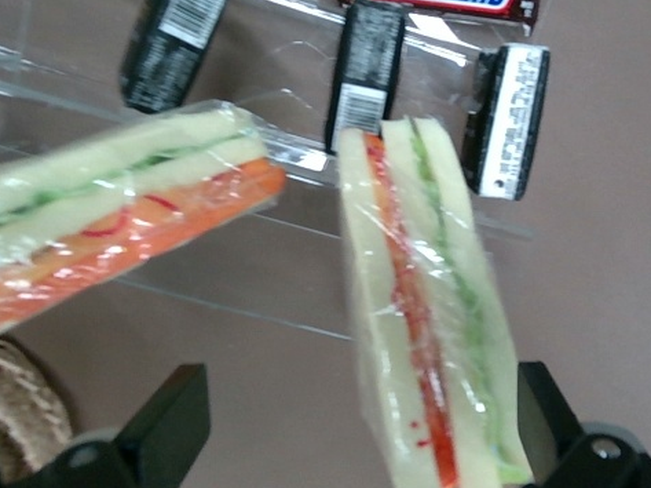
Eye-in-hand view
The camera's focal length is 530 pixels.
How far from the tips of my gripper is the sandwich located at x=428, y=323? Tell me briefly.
Something like 3.6 centimeters.

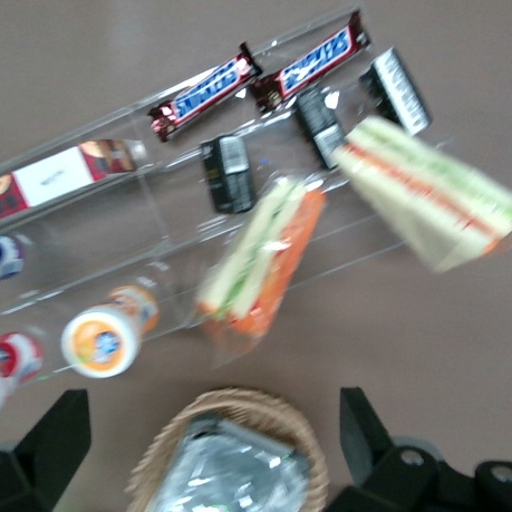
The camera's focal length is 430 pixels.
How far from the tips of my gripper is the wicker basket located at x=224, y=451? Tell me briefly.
Something like 42.0 centimeters.

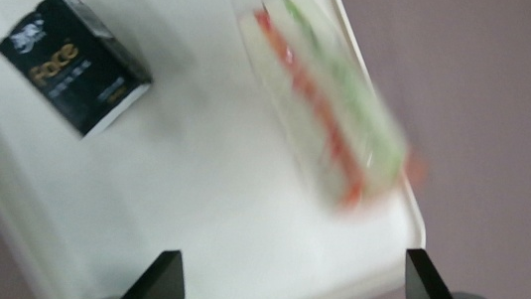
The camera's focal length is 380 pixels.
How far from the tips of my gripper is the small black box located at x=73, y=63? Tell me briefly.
Something like 18.2 centimeters.

